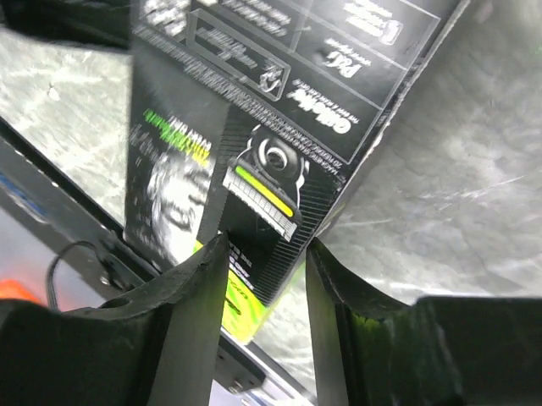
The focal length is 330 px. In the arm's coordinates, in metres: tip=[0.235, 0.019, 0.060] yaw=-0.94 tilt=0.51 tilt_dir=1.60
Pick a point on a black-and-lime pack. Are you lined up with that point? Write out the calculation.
Black-and-lime pack: pixel (264, 99)
Going straight down, the gripper lands at: (265, 242)
Offset right in the picture ≈ 0.003 m
Offset up in the picture ≈ 0.066 m
Picture right, in the arm's axes = (cos(yaw), sin(yaw)) = (cos(-0.94), sin(-0.94)) = (0.590, -0.808)
Picture up, in the arm's axes = (-sin(yaw), cos(yaw)) = (0.808, 0.590)
Move = offset right × picture right + offset up × picture up = 0.003 × (0.590, -0.808) + 0.066 × (0.808, 0.590) = (0.055, 0.037) m
Goal = tip + move = (0.235, 0.019) + (0.055, 0.037) = (0.290, 0.056) m
Distance to move = √(0.055² + 0.037²) = 0.066 m
Lined up (within 0.02 m)? 0.066 ≥ 0.02, so no
